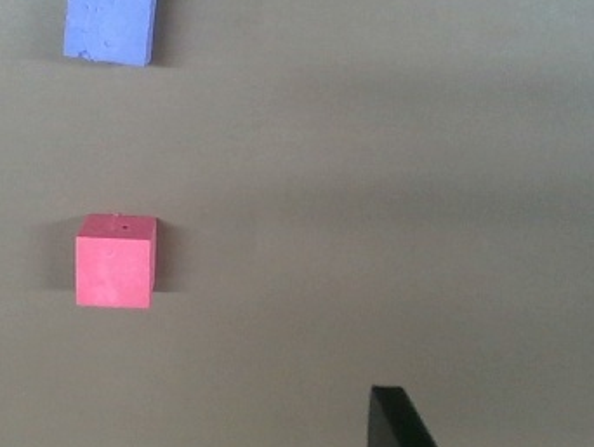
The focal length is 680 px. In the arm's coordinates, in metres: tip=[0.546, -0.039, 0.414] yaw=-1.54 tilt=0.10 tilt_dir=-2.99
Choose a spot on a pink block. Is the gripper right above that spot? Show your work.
Pink block: at (117, 263)
Where the gripper would land: (195, 150)
Offset right in the image ≈ -0.064 m
Offset up in the image ≈ -0.081 m
Image right, in the arm's axes = (cos(yaw), sin(yaw)) = (cos(-1.54), sin(-1.54)) = (0.031, -1.000)
Image up, in the arm's axes = (-sin(yaw), cos(yaw)) = (1.000, 0.031)
Move = offset right × image right + offset up × image up = -0.064 × (0.031, -1.000) + (-0.081) × (1.000, 0.031) = (-0.083, 0.061) m
Target = tip + move = (0.546, -0.039) + (-0.083, 0.061) = (0.463, 0.022) m
Length of the move = √((-0.083)² + 0.061²) = 0.103 m
Lined up (within 0.02 m)? 0.103 ≥ 0.02, so no
